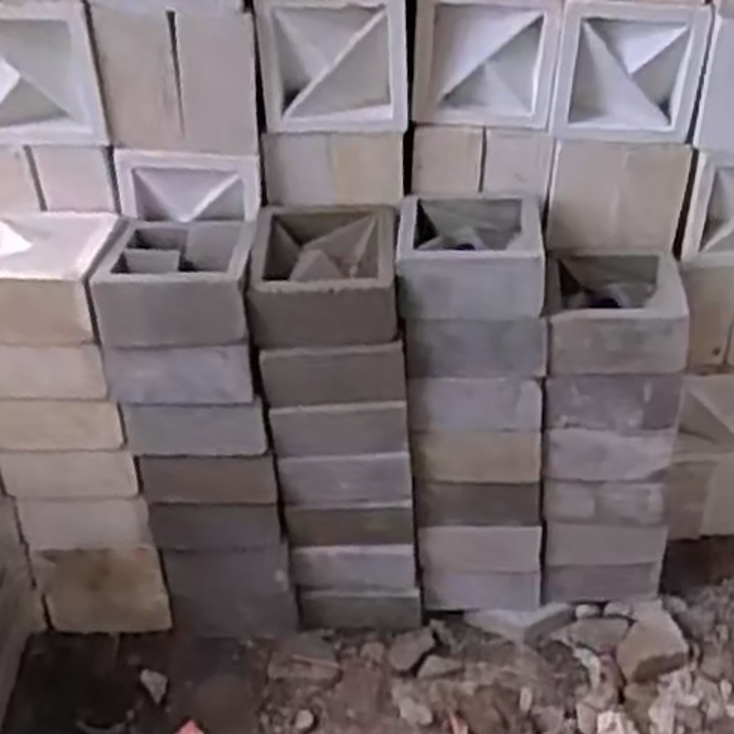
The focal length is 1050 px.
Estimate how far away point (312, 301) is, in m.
1.442
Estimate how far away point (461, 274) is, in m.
1.475
